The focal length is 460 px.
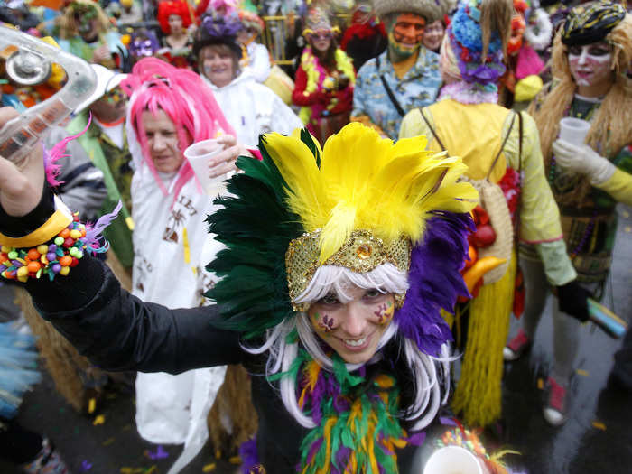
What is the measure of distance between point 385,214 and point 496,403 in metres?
1.91

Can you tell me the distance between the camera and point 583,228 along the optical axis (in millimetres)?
2898

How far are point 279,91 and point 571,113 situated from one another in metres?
2.92

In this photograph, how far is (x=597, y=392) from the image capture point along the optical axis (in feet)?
10.2

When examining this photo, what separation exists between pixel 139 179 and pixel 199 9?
454cm

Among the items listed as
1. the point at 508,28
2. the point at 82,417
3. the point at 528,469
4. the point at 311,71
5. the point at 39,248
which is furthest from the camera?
the point at 311,71

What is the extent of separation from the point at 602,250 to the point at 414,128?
5.04 feet

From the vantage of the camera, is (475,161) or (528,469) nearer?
(475,161)

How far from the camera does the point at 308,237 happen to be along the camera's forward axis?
1.20 m

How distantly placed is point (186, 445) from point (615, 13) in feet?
10.5

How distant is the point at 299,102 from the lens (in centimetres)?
443

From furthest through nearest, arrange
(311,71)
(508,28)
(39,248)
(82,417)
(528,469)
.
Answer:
(311,71)
(82,417)
(528,469)
(508,28)
(39,248)

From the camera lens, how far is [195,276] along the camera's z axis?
2225 mm

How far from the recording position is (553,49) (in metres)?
3.03

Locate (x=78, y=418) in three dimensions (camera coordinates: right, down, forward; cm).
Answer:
(-161, 123, 314)

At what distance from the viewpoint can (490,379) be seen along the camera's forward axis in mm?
2514

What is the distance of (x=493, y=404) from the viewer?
259 centimetres

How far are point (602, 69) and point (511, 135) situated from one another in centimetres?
99

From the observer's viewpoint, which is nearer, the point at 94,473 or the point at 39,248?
the point at 39,248

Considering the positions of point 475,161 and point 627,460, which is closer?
point 475,161

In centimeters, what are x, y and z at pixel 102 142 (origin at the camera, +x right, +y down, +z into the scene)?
(-146, -65, 317)

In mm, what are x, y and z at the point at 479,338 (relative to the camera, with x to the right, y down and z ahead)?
(861, 531, 2438)

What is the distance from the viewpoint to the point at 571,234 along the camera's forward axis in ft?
9.64
